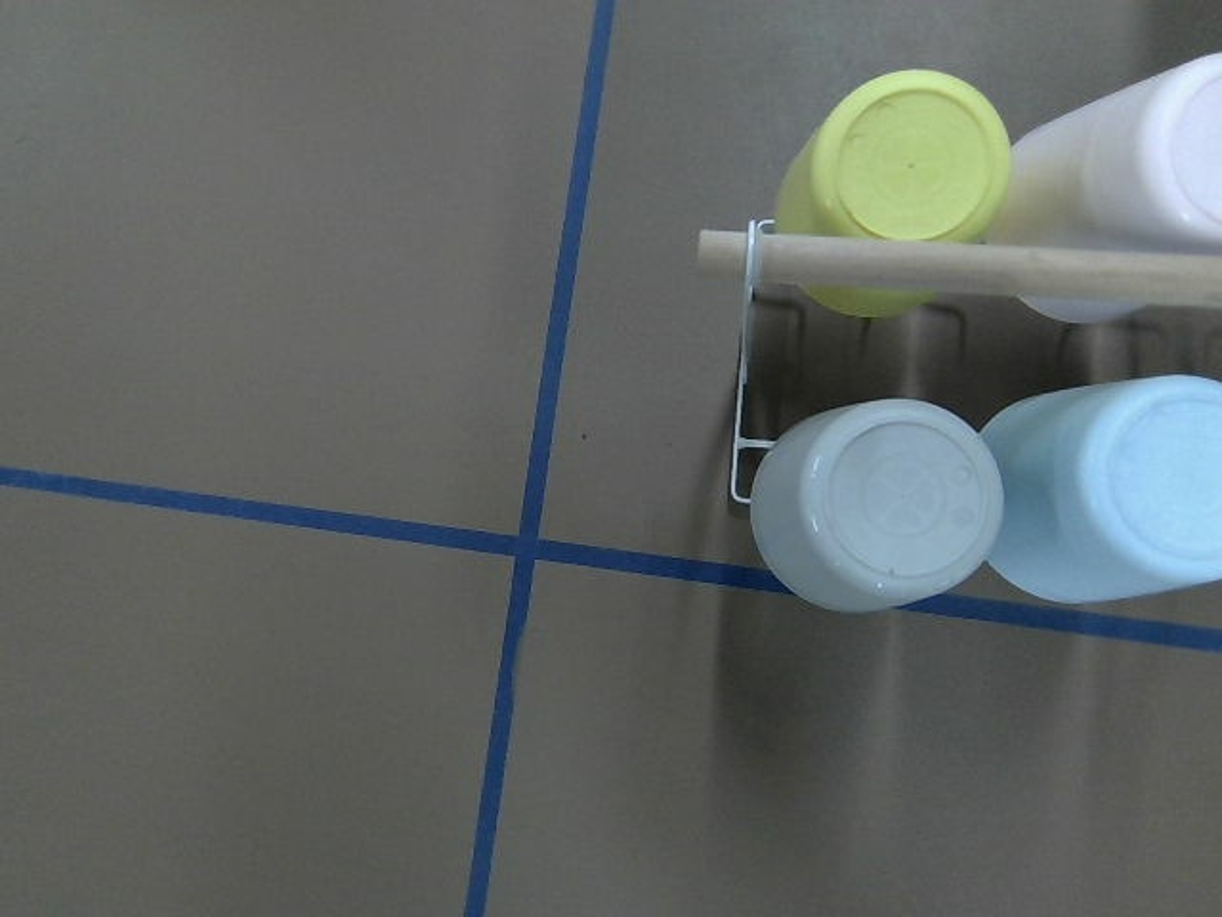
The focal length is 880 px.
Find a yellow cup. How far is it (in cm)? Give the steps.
Pixel: (905, 161)
Endpoints: (803, 150), (1009, 159)
Size in the image = sqrt((1009 - 803)^2 + (159 - 150)^2) = 206 px
Actual size ≈ 5.8 cm
Depth = focal length * actual size / size in the image = 880 * 5.8 / 206 = 24.8 cm
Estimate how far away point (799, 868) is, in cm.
39.6
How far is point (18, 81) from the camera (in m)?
0.495
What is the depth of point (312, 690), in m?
0.439
